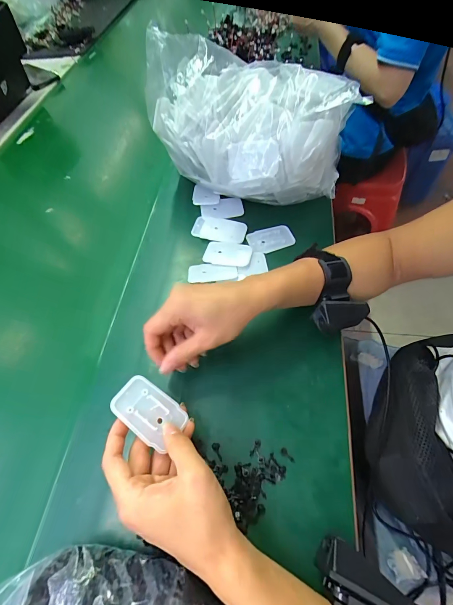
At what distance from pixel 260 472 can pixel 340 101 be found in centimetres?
40.4

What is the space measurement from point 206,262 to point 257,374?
178 millimetres

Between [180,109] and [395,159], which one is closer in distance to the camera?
[180,109]

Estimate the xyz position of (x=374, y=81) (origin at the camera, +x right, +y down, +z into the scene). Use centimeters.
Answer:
(28.5, -42.5, 56.8)

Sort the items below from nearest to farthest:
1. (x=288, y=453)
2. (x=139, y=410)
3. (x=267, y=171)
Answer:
(x=139, y=410) < (x=288, y=453) < (x=267, y=171)

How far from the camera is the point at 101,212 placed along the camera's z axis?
0.89 m

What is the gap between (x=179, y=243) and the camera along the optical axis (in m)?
0.46

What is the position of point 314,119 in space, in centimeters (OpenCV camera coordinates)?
(10.5, -22.0, 35.5)

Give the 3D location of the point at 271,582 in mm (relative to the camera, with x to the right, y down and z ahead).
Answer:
(32, 200, 210)

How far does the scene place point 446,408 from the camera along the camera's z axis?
0.37 metres

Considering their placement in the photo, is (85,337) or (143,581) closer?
(143,581)

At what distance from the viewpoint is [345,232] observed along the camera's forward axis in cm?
137.9

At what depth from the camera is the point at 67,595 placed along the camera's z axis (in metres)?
0.22

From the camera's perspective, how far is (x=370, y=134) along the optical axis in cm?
76.4

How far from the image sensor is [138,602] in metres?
0.22

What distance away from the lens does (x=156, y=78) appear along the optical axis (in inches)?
15.54

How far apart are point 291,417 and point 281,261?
0.732ft

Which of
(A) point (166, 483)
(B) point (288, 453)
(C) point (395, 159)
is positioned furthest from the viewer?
(C) point (395, 159)

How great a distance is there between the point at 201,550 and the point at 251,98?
47.0 centimetres

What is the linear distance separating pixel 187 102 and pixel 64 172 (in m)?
0.52

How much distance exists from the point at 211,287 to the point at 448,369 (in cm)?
35.6

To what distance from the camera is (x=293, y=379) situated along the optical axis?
1.152 feet

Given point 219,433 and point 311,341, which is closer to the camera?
point 219,433
